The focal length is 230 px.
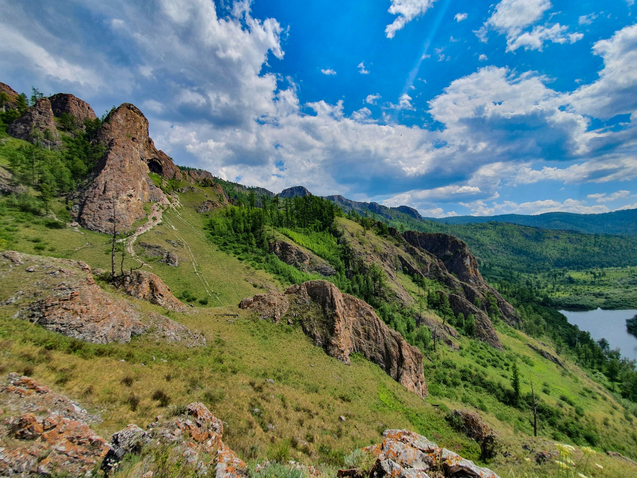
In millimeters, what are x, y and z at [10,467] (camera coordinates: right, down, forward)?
(-6884, 5107, 5043)

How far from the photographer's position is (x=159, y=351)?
16.6 m

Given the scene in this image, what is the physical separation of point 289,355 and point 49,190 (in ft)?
207

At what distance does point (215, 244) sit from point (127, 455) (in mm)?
64414

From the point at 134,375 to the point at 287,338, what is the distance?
16.9 meters

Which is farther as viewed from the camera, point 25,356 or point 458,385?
point 458,385

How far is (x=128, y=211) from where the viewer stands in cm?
5412

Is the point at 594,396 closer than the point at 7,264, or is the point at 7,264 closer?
the point at 7,264

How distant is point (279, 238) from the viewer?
75438mm

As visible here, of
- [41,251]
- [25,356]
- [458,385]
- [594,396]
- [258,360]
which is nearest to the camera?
[25,356]

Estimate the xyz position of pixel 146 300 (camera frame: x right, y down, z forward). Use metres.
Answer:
(-18.18, 6.55, 23.86)

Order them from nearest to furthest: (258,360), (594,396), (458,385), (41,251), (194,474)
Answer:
(194,474) → (258,360) → (41,251) → (458,385) → (594,396)

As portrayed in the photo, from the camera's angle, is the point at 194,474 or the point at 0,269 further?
the point at 0,269

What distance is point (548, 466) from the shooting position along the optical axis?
10773 millimetres

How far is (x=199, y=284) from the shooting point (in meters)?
44.5

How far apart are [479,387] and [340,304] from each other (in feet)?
121

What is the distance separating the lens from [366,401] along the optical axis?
862 inches

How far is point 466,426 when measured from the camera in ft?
74.0

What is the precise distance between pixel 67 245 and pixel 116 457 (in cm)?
4950

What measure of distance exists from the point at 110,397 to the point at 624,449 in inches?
2863

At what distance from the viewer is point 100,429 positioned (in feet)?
26.6

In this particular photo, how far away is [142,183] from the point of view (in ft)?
211

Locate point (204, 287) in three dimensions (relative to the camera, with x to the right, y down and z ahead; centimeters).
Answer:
(-2247, 950, 4441)
